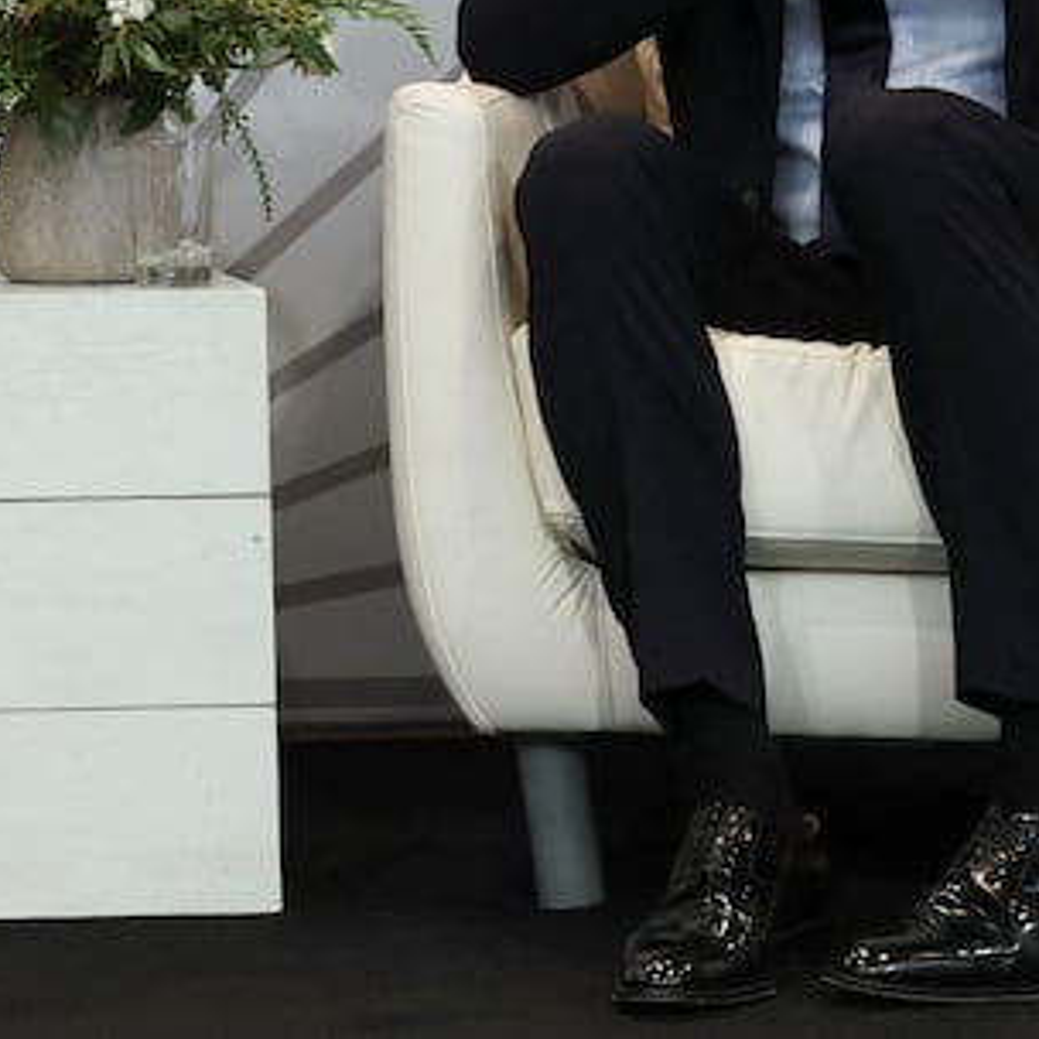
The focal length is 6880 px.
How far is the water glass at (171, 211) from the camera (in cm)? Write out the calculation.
Edges: (177, 118), (177, 286)
True size: about 13.7 cm
Size in pixels = 286 - 118 = 168 px
Distance = focal length * true size / size in pixels = 6880 * 13.7 / 168 = 561.0 cm
